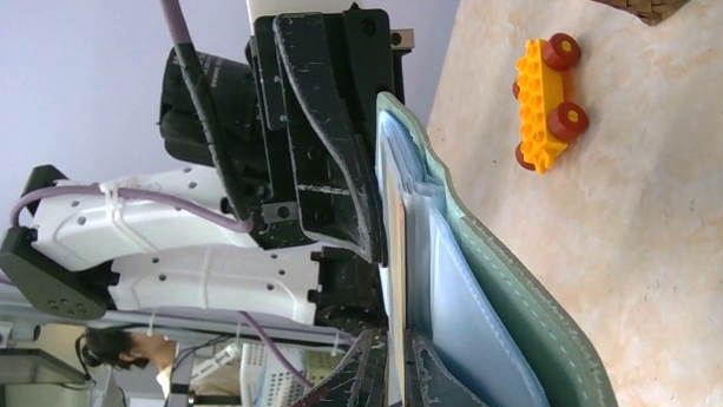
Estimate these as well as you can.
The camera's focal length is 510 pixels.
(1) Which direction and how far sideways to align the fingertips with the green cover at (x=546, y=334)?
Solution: right by 32 mm
